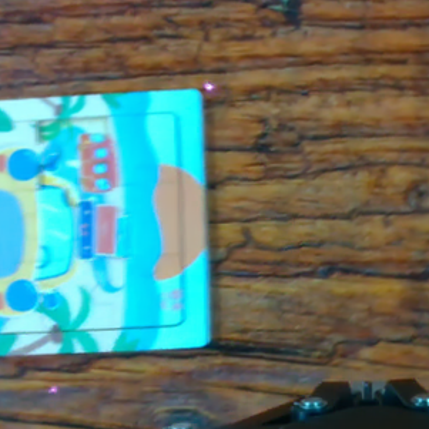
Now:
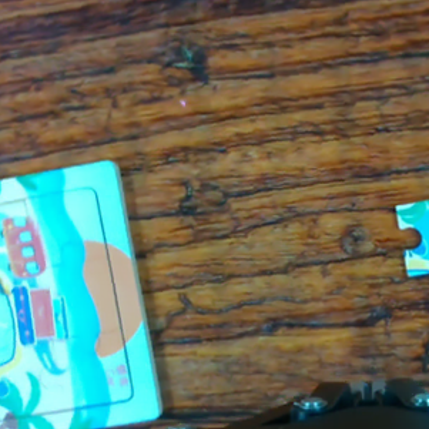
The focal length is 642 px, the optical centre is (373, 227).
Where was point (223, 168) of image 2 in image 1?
[302, 111]
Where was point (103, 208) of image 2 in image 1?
[181, 134]
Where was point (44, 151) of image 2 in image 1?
[132, 74]
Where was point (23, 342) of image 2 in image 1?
[81, 256]
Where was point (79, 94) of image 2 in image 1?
[173, 24]
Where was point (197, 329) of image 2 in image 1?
[255, 264]
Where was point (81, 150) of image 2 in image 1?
[168, 77]
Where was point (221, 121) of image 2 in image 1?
[308, 66]
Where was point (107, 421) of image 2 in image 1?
[153, 343]
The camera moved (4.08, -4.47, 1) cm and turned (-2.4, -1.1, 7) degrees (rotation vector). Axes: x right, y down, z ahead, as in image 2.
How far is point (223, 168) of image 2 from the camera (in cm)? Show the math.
Same point in image 1: (302, 111)
Lens distortion: small
Corrected for the turn = (302, 111) rotated by (2.4, 1.1, -7) degrees = (299, 92)
Disparity in x = 299 − 223 = 76 px
Pixels from centre = 299 − 373 = -74 px
Depth = (focal length × move right − pixels from centre × move ahead) ÷ disparity = (642 × 4.08 − (-74) × 1) ÷ 76 = (2619.36 − (-74)) ÷ 76 = 2693.36 ÷ 76 = 35.4 cm
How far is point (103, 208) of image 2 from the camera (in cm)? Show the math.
Same point in image 1: (181, 134)
Lens distortion: small
Corrected for the turn = (181, 134) rotated by (2.4, 1.1, -7) degrees = (182, 130)
Disparity in x = 182 − 103 = 79 px
Pixels from centre = 182 − 373 = -191 px
Depth = (focal length × move right − pixels from centre × move ahead) ÷ disparity = (642 × 4.08 − (-191) × 1) ÷ 79 = (2619.36 − (-191)) ÷ 79 = 2810.36 ÷ 79 = 35.6 cm
